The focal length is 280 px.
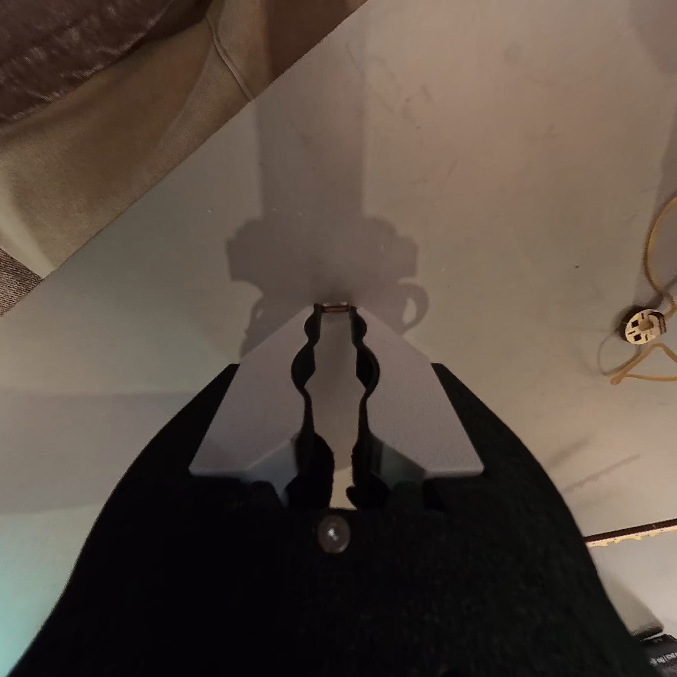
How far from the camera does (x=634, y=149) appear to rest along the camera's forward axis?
0.14 meters

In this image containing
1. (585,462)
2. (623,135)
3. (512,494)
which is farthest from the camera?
(585,462)

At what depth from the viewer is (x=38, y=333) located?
0.507ft

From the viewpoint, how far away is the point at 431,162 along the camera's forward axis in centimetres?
13.5

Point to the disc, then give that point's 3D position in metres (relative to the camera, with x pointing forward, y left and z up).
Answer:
(639, 326), at (0.160, -0.169, 0.007)

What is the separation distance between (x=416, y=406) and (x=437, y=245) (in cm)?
9.9

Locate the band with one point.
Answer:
[650, 256]

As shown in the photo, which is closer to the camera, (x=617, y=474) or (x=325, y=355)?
(x=325, y=355)

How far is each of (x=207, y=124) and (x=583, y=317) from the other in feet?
0.82

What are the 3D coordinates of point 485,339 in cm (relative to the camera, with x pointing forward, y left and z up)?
(16.3, -8.4, -0.1)

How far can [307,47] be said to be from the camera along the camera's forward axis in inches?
5.41

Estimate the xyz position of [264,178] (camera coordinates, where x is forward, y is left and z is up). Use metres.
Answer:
(0.135, 0.035, 0.076)

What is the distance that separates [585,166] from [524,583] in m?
0.18

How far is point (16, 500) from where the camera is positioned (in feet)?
0.62

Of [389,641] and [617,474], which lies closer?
[389,641]

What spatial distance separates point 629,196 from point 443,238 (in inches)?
3.67

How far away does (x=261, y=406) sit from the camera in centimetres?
7.9

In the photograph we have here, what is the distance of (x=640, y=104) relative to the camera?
129mm

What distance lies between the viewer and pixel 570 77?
0.411ft
